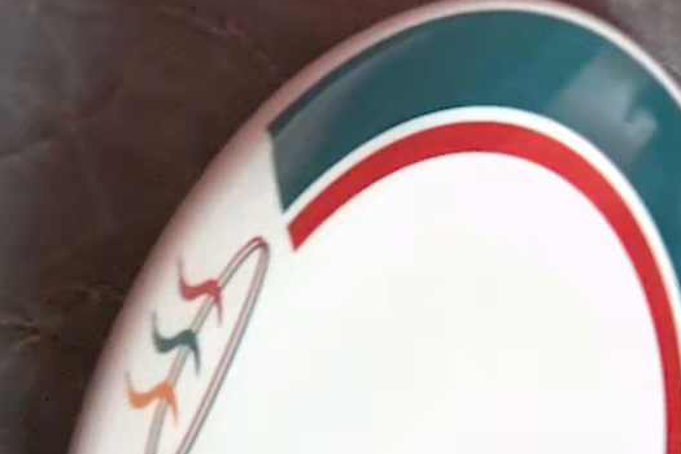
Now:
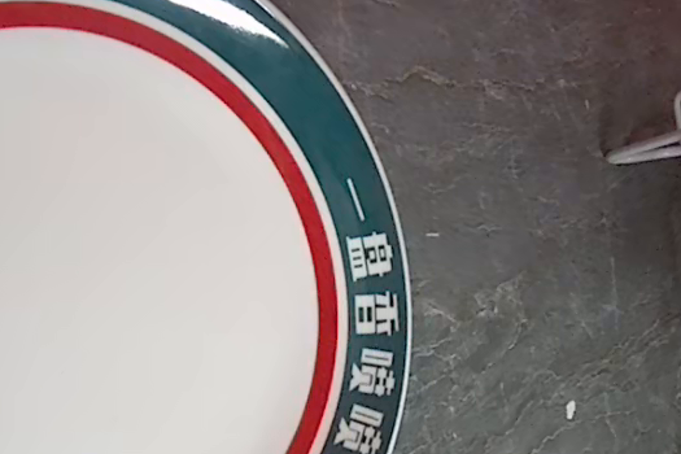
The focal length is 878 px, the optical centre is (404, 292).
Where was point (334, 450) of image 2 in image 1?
out of view
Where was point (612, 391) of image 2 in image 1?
out of view
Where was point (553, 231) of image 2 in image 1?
out of view
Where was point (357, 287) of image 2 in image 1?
out of view
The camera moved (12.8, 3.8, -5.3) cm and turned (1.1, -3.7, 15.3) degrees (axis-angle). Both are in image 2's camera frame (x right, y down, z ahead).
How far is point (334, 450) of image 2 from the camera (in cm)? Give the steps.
Same point in image 1: out of view, so can't triangulate
Depth ≈ 28.3 cm
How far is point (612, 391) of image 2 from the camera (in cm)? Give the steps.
Same point in image 1: out of view, so can't triangulate
Depth ≈ 39.0 cm
